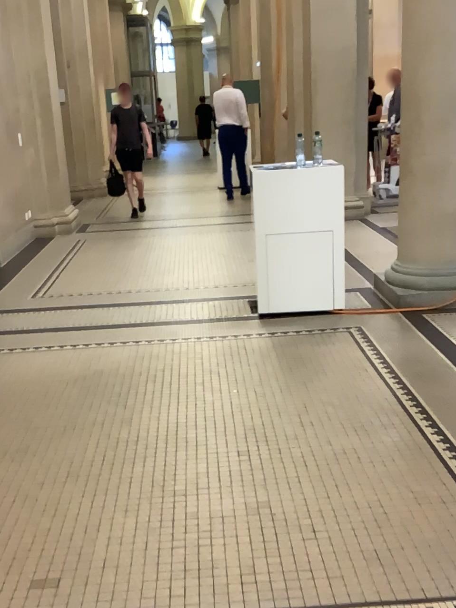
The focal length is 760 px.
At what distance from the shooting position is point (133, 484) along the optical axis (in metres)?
2.99

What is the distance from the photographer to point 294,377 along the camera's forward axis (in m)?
4.07

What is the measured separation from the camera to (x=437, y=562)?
2399mm

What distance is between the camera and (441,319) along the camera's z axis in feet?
16.2

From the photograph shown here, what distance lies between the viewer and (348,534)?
2570 millimetres

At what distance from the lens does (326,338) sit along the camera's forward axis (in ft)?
15.4

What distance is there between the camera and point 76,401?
3867mm

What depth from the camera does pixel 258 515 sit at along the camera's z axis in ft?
8.89

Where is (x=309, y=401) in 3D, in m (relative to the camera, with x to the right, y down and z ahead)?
(0.39, 0.48, 3.73)

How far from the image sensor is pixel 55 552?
2.54m

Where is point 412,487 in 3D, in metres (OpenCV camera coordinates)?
(0.69, 0.69, 2.86)

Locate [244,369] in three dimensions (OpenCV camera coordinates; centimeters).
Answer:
(9, 37, 422)
